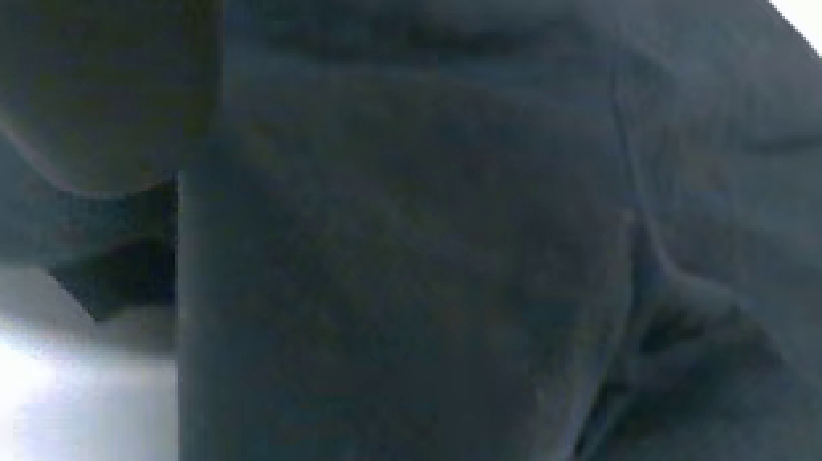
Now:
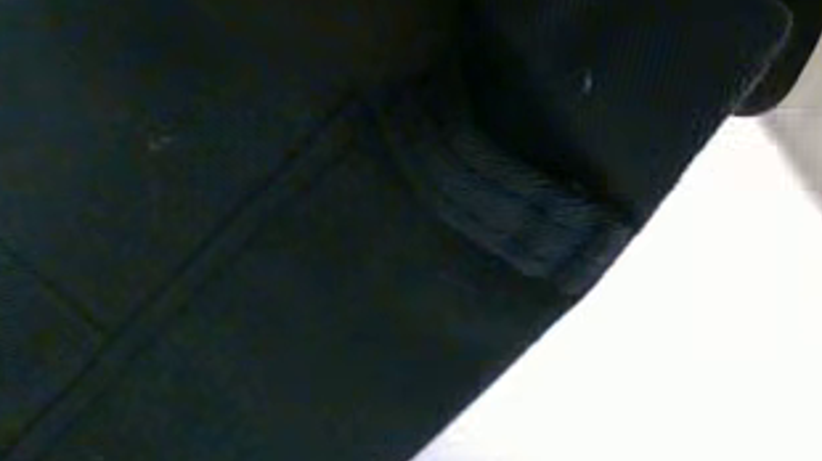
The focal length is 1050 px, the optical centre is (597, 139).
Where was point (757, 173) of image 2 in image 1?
out of view
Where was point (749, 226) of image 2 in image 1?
out of view
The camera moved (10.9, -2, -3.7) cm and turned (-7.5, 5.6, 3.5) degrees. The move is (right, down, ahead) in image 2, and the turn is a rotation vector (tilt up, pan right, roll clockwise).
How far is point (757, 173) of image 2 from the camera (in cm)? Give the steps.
Match in image 1: out of view, so can't triangulate
Estimated depth ≈ 65.0 cm
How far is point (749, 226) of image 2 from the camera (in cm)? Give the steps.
Match in image 1: out of view, so can't triangulate
Estimated depth ≈ 61.0 cm
